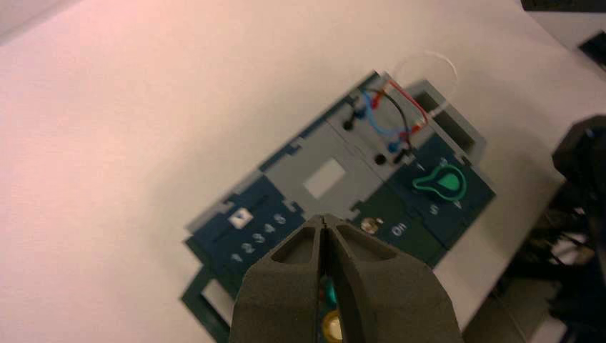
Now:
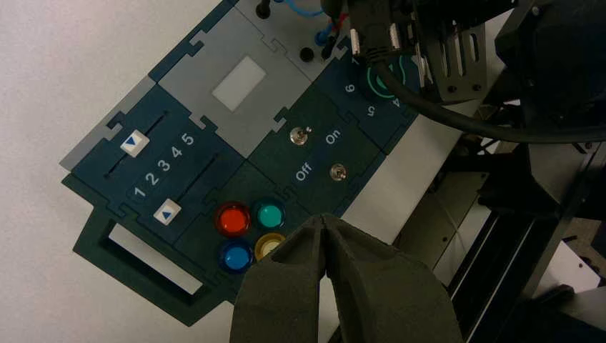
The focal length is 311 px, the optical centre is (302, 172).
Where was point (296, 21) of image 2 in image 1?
[374, 134]
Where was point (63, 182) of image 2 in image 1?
[186, 243]
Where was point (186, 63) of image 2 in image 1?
[287, 160]
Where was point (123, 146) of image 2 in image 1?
[231, 219]
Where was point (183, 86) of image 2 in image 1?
[282, 177]
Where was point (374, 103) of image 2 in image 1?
[437, 203]
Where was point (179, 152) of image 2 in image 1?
[273, 229]
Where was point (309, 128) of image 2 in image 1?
[380, 220]
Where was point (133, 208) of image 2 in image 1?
[230, 270]
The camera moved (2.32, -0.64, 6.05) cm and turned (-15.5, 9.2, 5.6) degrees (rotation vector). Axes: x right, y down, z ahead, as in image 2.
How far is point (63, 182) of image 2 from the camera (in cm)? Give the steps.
Same point in image 1: (186, 243)
Lens distortion: small
Without the rotation = (186, 243) rotated by (15.5, -9.2, -5.6) degrees = (133, 174)
Parallax in x = 133 - 63 = 70 px
Pixels from centre = 133 - 302 = -169 px
Depth = (focal length * move right - pixels from centre * move ahead) / parallax = (311 * 2.32 - (-169) * 6.05) / 70 = (721.52 - (-1022.45)) / 70 = 1743.97 / 70 = 24.9 cm
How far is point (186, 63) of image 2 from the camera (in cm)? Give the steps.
Same point in image 1: (287, 160)
Lens distortion: small
Without the rotation = (287, 160) rotated by (15.5, -9.2, -5.6) degrees = (228, 76)
Parallax in x = 228 - 186 = 42 px
Pixels from centre = 228 - 302 = -74 px
Depth = (focal length * move right - pixels from centre * move ahead) / parallax = (311 * 2.32 - (-74) * 6.05) / 42 = (721.52 - (-447.7)) / 42 = 1169.22 / 42 = 27.8 cm
